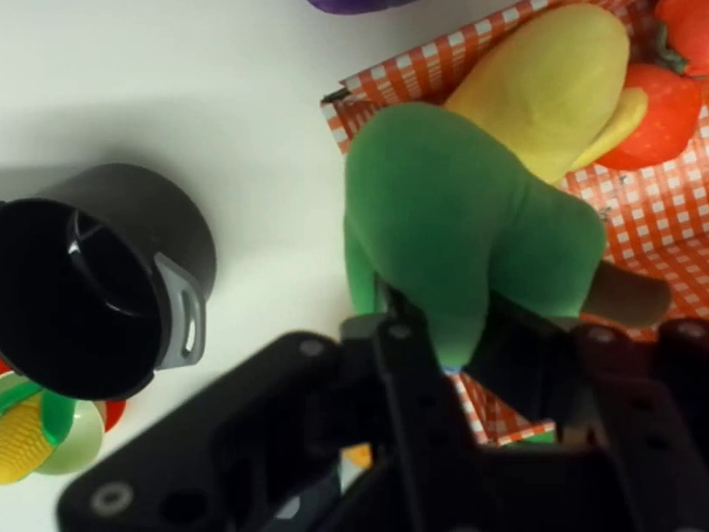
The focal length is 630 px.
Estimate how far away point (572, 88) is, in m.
0.233
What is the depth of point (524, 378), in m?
0.107
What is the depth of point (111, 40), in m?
0.358
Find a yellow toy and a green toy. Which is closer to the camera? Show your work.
Yellow toy: at (549, 87), depth: about 23.5 cm
Green toy: at (441, 207), depth: about 14.7 cm
Comparison: 14.7 < 23.5
Closer: green toy
